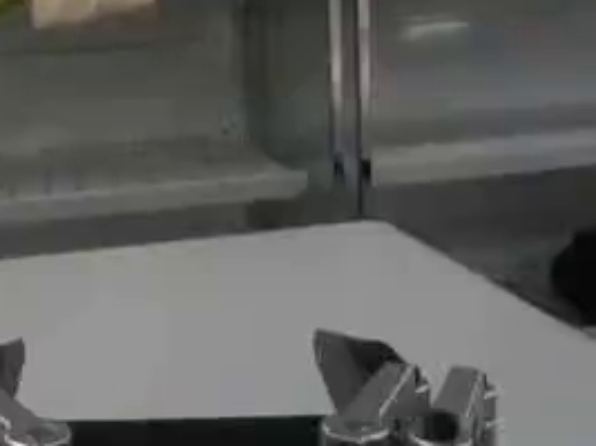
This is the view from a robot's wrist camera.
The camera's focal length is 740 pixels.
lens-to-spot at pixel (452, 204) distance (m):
1.67
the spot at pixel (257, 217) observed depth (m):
1.53
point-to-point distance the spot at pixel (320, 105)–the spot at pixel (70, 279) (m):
0.67
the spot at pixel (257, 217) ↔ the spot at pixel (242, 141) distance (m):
0.16
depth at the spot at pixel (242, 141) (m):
1.49
